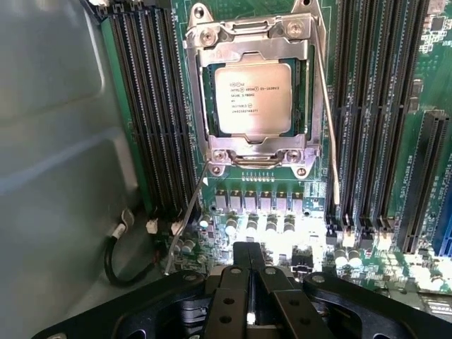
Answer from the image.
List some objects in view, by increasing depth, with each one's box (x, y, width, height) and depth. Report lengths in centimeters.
black memory slot: [379, 0, 50, 218]; 12.9 cm
black memory slot: [326, 0, 28, 223]; 13.6 cm
metal CPU socket bracket: [184, 0, 155, 203]; 13.9 cm
black expansion slot: [397, 110, 52, 144]; 14.6 cm
black memory slot: [359, 0, 35, 218]; 15.4 cm
black memory slot: [343, 0, 29, 220]; 15.4 cm
black memory slot: [122, 14, 52, 196]; 15.9 cm
black expansion slot: [105, 6, 91, 214]; 16.4 cm
black cable: [104, 236, 51, 51]; 18.4 cm
silver cylindrical capacitor: [348, 250, 14, 18]; 19.3 cm
silver cylindrical capacitor: [283, 222, 12, 12]; 19.3 cm
silver cylindrical capacitor: [334, 249, 14, 19]; 19.4 cm
black memory slot: [110, 16, 51, 180]; 19.4 cm
silver cylindrical capacitor: [266, 221, 11, 12]; 19.5 cm
silver cylindrical capacitor: [246, 220, 12, 17]; 19.9 cm
silver cylindrical capacitor: [225, 218, 12, 19]; 20.2 cm
silver cylindrical capacitor: [199, 214, 13, 14]; 20.6 cm
silver cylindrical capacitor: [182, 239, 14, 15]; 22.2 cm
silver cylindrical capacitor: [174, 239, 10, 14]; 22.6 cm

